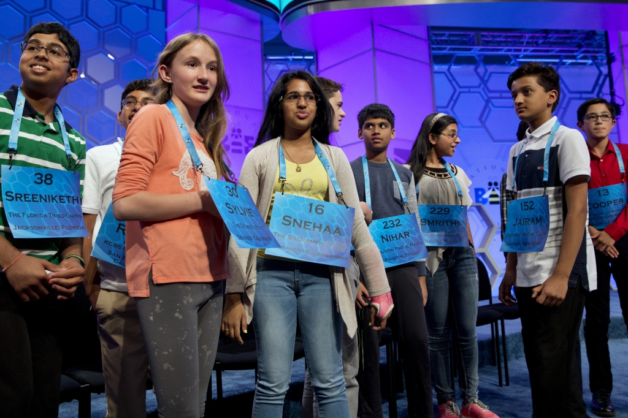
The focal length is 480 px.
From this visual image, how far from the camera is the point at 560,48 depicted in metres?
7.56

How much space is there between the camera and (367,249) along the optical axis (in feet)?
5.48

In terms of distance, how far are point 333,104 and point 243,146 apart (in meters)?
3.46

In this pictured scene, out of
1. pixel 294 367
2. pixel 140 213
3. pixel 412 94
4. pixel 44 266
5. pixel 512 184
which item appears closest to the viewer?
pixel 140 213

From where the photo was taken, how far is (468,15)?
6.09m

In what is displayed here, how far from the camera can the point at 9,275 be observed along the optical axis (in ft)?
4.21

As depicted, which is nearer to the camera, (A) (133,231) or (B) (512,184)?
(A) (133,231)

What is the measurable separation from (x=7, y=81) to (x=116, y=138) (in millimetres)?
1000

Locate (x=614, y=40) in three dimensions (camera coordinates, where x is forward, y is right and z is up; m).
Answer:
(7.32, 4.55, 2.54)

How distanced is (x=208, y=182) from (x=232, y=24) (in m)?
4.90

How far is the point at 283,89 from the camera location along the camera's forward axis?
174 cm

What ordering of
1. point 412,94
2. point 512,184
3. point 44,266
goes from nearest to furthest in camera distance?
point 44,266 → point 512,184 → point 412,94

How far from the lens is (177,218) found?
1204 mm

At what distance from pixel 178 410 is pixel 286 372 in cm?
41

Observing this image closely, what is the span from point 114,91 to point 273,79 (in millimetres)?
3127

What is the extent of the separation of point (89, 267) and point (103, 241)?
9.1 inches

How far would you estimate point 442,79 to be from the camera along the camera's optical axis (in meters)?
7.47

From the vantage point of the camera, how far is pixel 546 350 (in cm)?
170

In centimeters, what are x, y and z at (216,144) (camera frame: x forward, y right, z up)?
(140, -28, 19)

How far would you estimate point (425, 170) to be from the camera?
2.75m

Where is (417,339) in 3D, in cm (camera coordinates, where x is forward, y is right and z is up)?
(229, 49, -62)

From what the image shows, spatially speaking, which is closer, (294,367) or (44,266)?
(44,266)

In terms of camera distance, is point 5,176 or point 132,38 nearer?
point 5,176
